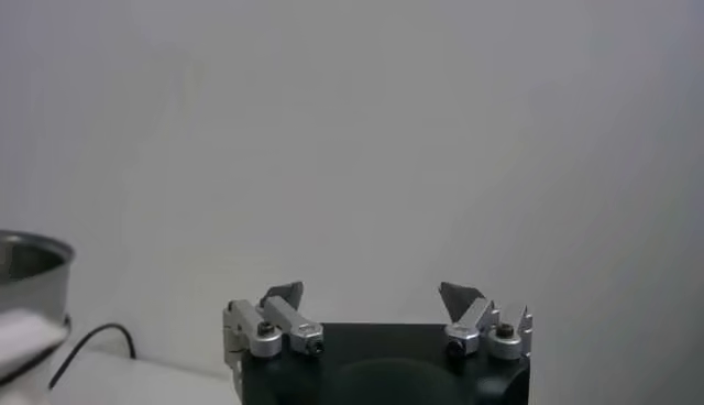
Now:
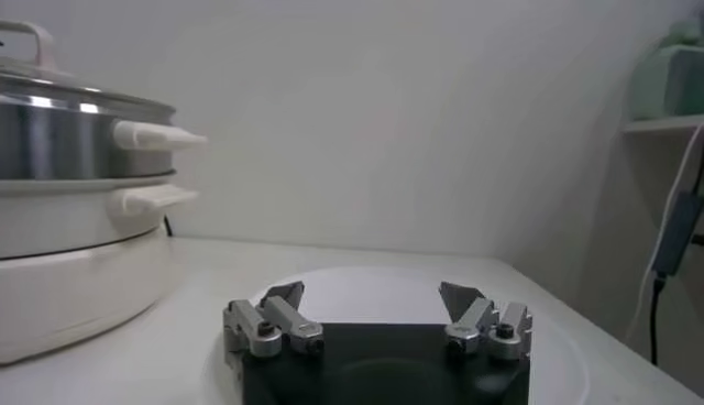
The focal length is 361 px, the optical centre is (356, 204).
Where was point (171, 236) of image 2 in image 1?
[134, 358]
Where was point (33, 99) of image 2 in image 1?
out of view
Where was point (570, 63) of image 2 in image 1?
[688, 179]
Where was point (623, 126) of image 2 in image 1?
out of view
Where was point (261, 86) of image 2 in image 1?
[248, 191]
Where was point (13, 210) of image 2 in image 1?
out of view
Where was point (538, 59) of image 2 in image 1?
[633, 173]
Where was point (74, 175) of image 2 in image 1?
out of view
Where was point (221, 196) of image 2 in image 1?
[193, 319]
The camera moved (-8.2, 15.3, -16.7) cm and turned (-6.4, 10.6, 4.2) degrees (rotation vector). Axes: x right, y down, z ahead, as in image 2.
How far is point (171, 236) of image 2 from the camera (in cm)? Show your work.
In image 1: (134, 358)
Lens distortion: small
Corrected for the turn = (134, 358) rotated by (6.4, -10.6, -4.2) degrees = (55, 350)
Parallax in x = 55 - 171 = -116 px
Pixels from centre = 55 - 356 = -301 px
Depth = (focal length * move right - pixels from centre * move ahead) / parallax = (361 * (-8.2) - (-301) * (-16.7)) / (-116) = (-2960.2 - 5026.7) / (-116) = -7986.9 / (-116) = 68.9 cm
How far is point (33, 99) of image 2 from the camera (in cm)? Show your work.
In image 1: out of view, so can't triangulate
Estimated depth ~ 25.8 cm
